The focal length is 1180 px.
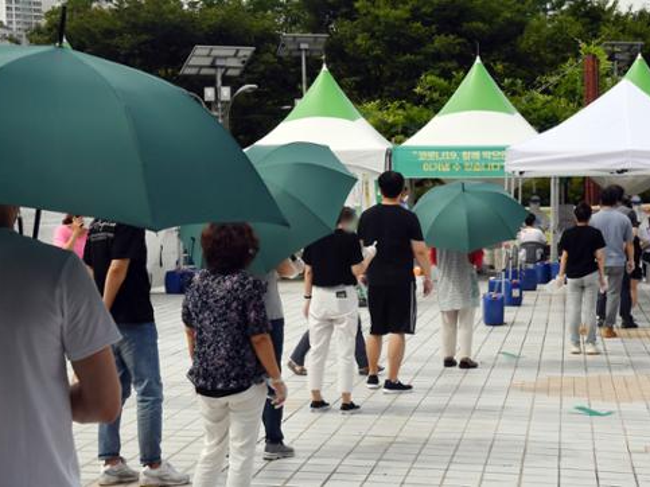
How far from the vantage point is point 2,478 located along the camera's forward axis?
8.96 feet

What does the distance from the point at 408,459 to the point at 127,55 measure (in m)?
45.0

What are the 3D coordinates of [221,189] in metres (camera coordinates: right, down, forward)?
(-0.26, -0.14, 2.99)

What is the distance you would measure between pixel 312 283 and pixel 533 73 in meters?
40.4

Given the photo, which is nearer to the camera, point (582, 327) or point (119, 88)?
point (119, 88)

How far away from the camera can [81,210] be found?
101 inches

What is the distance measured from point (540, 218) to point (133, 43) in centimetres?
2819

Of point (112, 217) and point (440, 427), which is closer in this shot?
point (112, 217)

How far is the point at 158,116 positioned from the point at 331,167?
428 cm

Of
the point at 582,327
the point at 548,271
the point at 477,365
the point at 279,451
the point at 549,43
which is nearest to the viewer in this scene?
the point at 279,451

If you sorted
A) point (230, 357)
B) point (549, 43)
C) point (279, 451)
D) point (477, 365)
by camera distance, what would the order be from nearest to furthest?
point (230, 357)
point (279, 451)
point (477, 365)
point (549, 43)

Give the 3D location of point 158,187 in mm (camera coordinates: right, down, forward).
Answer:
(-387, -130, 2735)

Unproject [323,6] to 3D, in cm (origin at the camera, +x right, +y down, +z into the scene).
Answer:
(-6, -1041, 5184)

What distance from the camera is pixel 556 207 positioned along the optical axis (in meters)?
22.6

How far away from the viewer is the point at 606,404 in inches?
368

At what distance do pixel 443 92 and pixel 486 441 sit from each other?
104 feet

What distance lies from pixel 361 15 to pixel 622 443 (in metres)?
43.5

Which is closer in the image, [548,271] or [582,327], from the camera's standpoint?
[582,327]

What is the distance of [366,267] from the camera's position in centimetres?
926

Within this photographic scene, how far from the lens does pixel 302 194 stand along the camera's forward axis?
22.5 ft

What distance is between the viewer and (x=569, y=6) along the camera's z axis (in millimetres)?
57618

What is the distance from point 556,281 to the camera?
40.5 ft

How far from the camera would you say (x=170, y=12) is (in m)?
51.1
